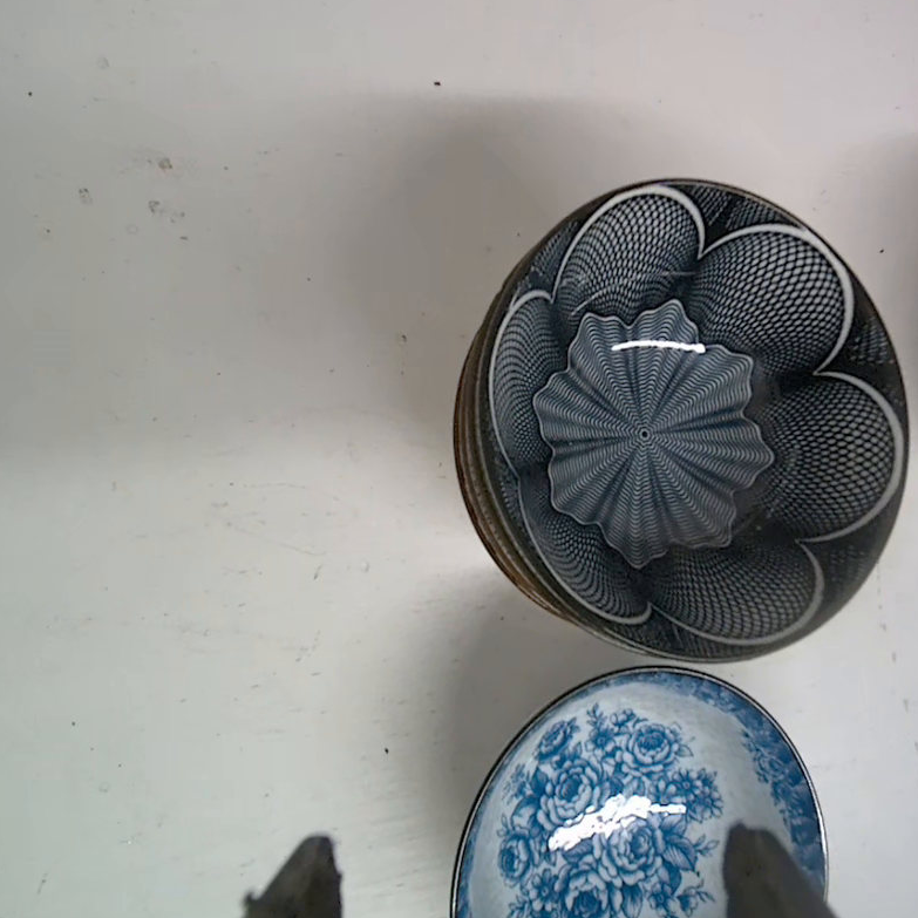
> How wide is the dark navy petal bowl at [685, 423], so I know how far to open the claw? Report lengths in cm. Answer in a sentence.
The dark navy petal bowl at [685, 423] is approximately 11.4 centimetres in width.
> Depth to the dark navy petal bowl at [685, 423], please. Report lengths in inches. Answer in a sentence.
From where the picture was taken, the dark navy petal bowl at [685, 423] is about 9.5 inches away.
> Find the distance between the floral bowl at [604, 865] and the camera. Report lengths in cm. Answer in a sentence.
The camera is separated from the floral bowl at [604, 865] by 27.7 centimetres.
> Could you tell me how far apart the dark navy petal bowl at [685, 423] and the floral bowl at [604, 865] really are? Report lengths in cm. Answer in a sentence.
The dark navy petal bowl at [685, 423] and the floral bowl at [604, 865] are 15.1 centimetres apart.
